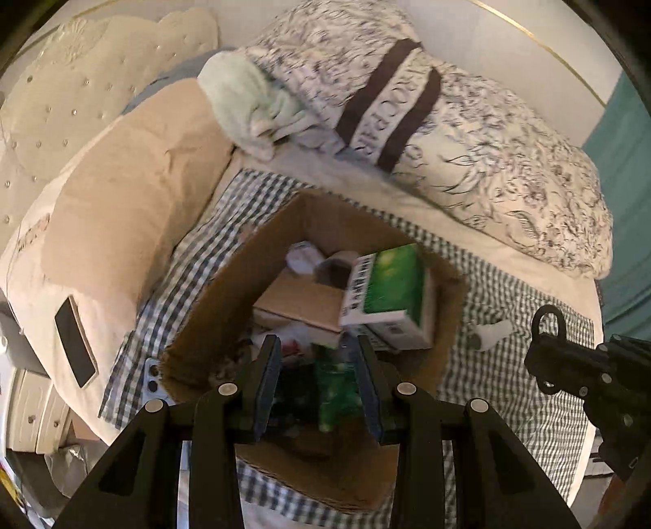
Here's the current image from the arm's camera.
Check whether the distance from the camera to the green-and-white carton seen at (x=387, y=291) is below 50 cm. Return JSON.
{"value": true}
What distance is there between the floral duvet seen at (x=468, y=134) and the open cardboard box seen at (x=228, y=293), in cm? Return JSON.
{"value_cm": 47.9}
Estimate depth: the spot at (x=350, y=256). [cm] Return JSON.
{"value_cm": 32.0}
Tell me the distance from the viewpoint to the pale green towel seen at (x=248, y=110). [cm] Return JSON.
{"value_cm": 41.2}
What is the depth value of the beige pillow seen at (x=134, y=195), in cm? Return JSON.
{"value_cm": 28.8}
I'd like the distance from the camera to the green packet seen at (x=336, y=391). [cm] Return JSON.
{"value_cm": 25.3}
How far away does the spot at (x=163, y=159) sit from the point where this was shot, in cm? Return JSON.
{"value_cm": 33.3}
